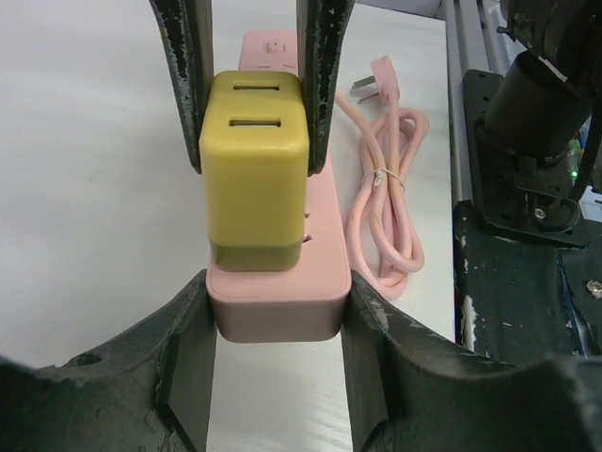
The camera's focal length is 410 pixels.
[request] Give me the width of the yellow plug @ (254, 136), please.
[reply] 2.5 centimetres
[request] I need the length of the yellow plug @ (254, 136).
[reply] 5.5 centimetres
